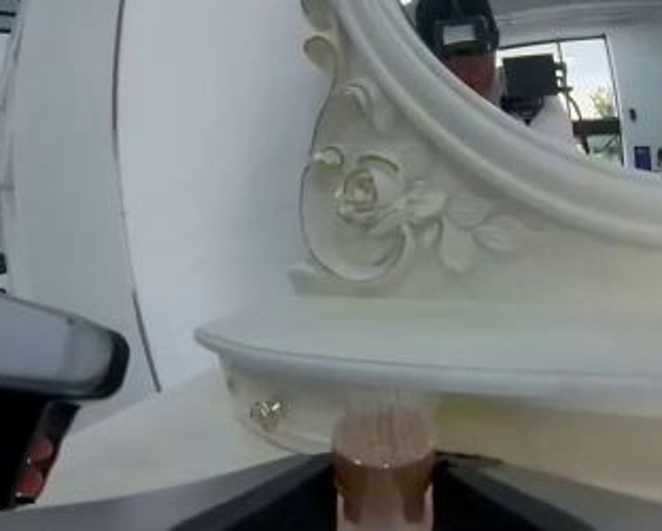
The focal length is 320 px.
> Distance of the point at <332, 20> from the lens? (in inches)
10.8 inches
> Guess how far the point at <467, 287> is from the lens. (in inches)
9.7 inches
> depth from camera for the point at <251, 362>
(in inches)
8.2 inches
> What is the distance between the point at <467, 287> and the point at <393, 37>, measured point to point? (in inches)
8.7 inches
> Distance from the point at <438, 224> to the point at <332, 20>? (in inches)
8.8 inches
